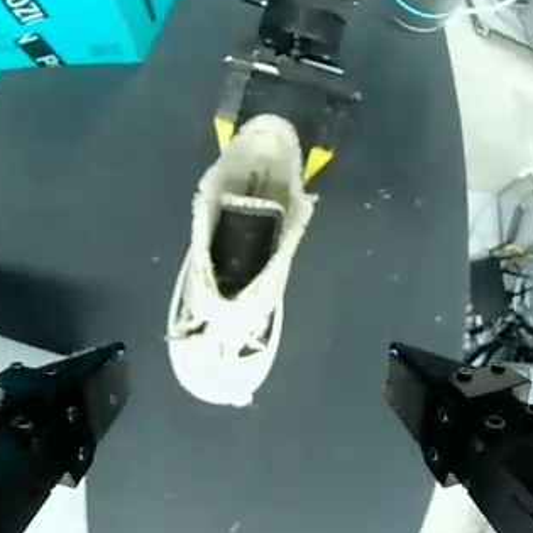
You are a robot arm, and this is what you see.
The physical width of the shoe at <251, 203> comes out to 7.3 centimeters.
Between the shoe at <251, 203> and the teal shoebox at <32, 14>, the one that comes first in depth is the shoe.
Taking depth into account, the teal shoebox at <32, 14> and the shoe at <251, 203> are 36.7 centimeters apart.
